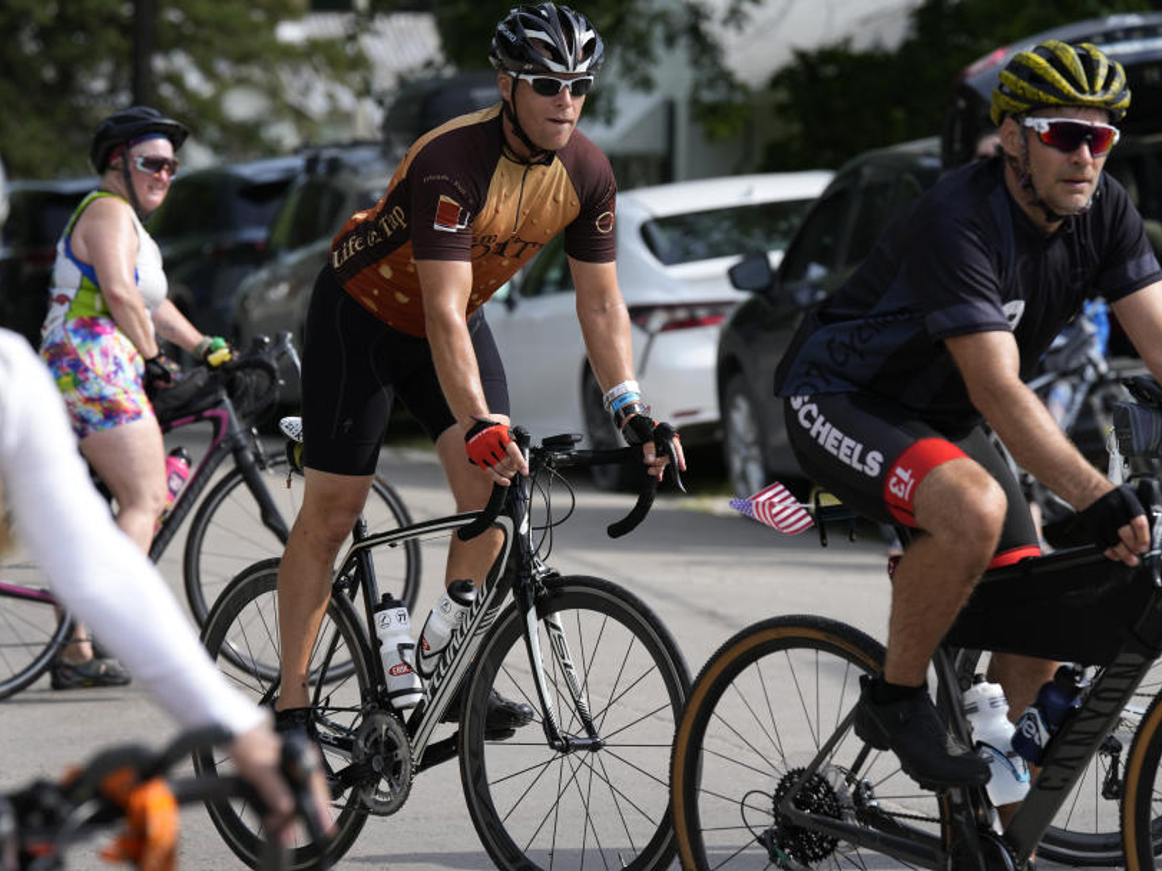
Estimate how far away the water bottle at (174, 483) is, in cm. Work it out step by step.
Endpoints: (171, 450), (166, 517)
Actual size ≈ 23.5 cm
Size in pixels = √((171 − 166)² + (517 − 450)²) = 67 px
Focal length ≈ 3920 px
Depth = focal length × actual size ÷ size in pixels = 3920 × 23.5 ÷ 67 = 1374.9 cm
